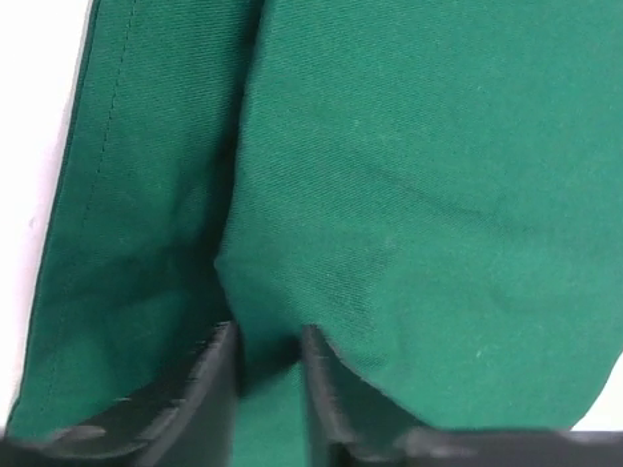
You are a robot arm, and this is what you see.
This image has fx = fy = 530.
The camera depth at the surface at (x=292, y=36) is 13.8 centimetres.
The surface at (x=360, y=174) lies at roughly 16.0 centimetres from the camera.
Of the surface at (x=474, y=87) and the surface at (x=155, y=454), the one sitting further away is the surface at (x=474, y=87).
Measured point to point, the surface at (x=317, y=292) and the surface at (x=474, y=87) are 8.7 centimetres apart.
The camera is separated from the surface at (x=466, y=178) by 18.9 centimetres.
The depth of the surface at (x=317, y=292) is 15.9 centimetres.
The depth of the surface at (x=234, y=109) is 14.0 centimetres.
